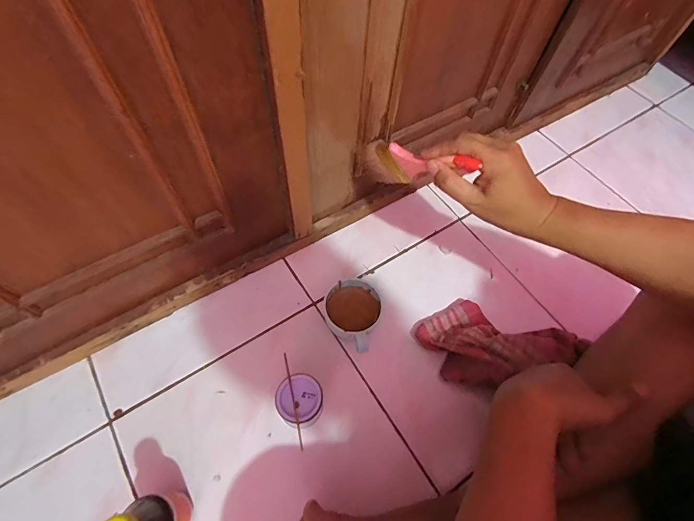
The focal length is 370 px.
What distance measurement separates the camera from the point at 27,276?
0.365m

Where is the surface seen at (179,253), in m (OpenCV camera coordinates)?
(-0.212, -0.009, 0.468)

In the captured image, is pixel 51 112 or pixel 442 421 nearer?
pixel 51 112

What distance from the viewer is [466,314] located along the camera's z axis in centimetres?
54.2

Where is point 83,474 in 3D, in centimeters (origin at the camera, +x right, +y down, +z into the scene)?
(-36.7, 29.9, 51.5)

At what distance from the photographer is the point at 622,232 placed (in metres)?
0.342

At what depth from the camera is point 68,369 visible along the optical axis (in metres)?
0.480

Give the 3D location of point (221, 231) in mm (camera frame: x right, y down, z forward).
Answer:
(-161, -38, 473)

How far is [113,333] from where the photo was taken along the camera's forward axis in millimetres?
496

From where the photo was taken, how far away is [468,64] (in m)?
0.526

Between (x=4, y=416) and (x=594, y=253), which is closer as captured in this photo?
(x=594, y=253)

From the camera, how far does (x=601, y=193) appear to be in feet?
2.267

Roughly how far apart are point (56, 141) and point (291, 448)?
402 millimetres

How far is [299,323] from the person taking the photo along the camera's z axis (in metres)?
0.538

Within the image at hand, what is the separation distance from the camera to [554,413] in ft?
1.046

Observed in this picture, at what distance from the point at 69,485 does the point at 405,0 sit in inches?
28.19

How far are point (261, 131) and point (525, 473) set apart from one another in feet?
1.318

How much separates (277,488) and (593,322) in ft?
1.597

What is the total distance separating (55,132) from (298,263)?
350 millimetres

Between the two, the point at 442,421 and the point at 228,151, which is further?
the point at 442,421

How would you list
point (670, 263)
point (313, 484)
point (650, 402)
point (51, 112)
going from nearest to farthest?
point (51, 112)
point (670, 263)
point (650, 402)
point (313, 484)

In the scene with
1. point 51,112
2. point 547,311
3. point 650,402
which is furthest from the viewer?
point 547,311

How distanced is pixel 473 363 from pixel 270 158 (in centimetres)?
35.9
